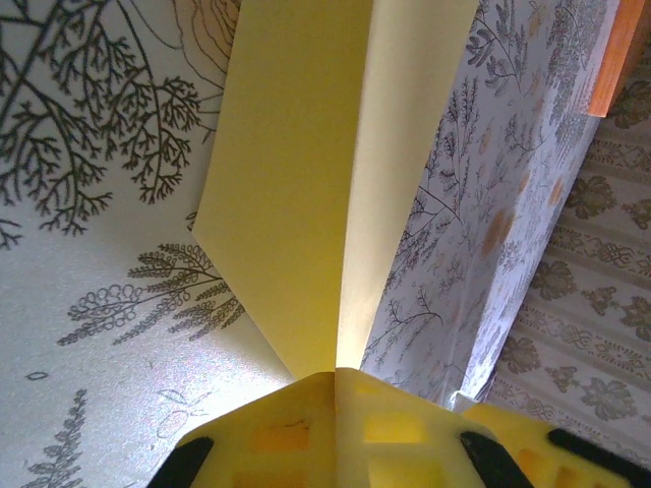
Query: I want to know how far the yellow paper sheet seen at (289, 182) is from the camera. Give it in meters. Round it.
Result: 0.08
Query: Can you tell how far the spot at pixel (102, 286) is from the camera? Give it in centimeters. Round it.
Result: 7
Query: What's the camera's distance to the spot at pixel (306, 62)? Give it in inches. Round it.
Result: 3
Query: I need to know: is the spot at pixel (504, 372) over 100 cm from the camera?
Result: no
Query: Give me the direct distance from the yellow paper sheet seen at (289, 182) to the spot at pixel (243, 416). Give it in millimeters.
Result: 45
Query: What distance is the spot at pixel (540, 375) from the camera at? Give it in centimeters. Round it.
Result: 66
